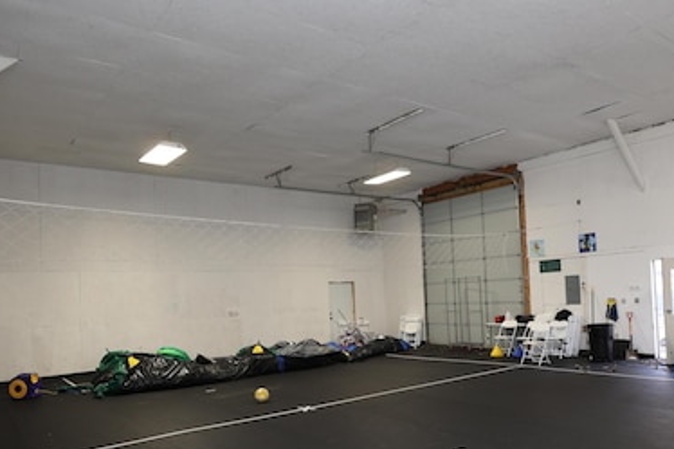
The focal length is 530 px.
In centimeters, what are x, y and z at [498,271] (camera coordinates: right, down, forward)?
(355, 103, 1117)

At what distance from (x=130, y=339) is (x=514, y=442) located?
828cm

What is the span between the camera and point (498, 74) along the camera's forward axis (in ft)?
21.1

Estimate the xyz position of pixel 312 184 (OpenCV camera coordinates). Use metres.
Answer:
(-0.49, -0.86, 12.43)

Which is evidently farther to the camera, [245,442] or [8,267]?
[8,267]

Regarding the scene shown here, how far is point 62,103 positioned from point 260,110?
8.01ft

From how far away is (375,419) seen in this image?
17.1 ft

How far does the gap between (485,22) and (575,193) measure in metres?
5.47

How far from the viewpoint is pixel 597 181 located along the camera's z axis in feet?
30.3

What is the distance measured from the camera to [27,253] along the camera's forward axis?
32.0ft

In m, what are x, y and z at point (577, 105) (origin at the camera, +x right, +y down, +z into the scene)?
(3.47, -1.70, 7.47)

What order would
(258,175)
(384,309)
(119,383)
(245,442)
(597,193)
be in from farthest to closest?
(384,309), (258,175), (597,193), (119,383), (245,442)

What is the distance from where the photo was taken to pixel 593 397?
563 centimetres

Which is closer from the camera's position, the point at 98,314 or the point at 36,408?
the point at 36,408

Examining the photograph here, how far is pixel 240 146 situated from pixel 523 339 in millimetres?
6076

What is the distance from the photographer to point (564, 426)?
451 centimetres

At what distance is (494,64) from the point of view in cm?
615

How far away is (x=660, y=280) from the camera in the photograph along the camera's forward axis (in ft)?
26.8

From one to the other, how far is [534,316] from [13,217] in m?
9.50

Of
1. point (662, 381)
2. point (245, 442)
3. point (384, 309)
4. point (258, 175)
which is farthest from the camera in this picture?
point (384, 309)

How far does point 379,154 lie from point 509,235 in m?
3.41

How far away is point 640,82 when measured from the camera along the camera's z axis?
6.64m

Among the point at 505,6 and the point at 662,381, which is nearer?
the point at 505,6
